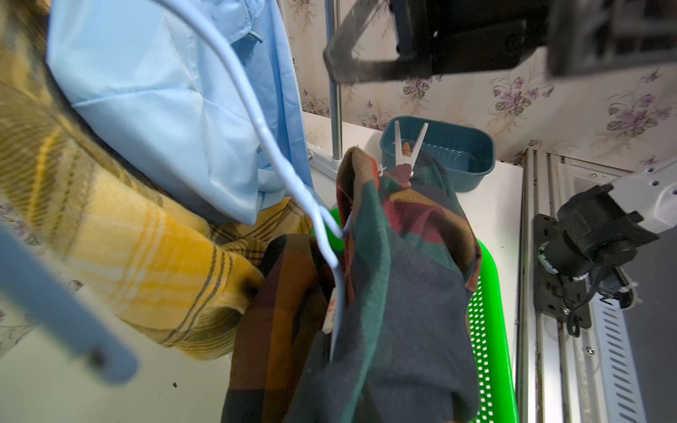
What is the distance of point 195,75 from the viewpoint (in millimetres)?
166

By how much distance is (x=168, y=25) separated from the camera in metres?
0.14

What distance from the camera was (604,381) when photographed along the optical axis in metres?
0.32

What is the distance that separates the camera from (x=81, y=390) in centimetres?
34.0

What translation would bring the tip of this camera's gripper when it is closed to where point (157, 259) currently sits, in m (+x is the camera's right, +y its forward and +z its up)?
(-0.086, 0.020, 0.027)

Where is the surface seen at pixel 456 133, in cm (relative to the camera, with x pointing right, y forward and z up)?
(30.6, 59.5, 17.6)

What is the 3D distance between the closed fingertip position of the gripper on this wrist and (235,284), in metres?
0.10

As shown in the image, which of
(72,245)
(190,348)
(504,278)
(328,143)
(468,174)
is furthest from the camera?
(328,143)

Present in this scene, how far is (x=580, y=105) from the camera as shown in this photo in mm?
519

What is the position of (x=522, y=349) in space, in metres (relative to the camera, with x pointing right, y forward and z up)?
(0.284, 0.359, -0.199)

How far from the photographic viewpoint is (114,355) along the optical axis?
1.199 ft

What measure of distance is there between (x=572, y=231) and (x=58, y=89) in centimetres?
53.6

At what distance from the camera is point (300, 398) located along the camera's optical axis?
0.06 metres

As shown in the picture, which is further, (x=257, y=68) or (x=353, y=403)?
(x=257, y=68)

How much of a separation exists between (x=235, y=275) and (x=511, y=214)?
55.5 cm

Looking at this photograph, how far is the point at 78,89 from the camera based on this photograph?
0.11m

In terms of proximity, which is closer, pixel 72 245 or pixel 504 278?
pixel 72 245

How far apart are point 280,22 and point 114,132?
0.37 metres

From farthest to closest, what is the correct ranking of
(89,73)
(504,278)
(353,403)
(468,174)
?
(468,174)
(504,278)
(89,73)
(353,403)

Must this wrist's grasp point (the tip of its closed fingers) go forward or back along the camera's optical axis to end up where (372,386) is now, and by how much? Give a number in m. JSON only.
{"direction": "back", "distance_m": 0.018}

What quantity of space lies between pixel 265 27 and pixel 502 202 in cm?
56.5

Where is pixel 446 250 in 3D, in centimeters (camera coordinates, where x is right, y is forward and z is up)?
(6.3, 13.5, -2.2)

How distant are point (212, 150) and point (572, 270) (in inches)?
21.17

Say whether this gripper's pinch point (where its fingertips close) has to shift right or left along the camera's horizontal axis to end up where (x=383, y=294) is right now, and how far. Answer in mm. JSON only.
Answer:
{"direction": "right", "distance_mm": 18}

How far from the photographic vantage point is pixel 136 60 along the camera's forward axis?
0.415 feet

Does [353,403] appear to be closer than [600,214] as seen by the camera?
Yes

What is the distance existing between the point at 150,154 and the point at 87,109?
1.31 inches
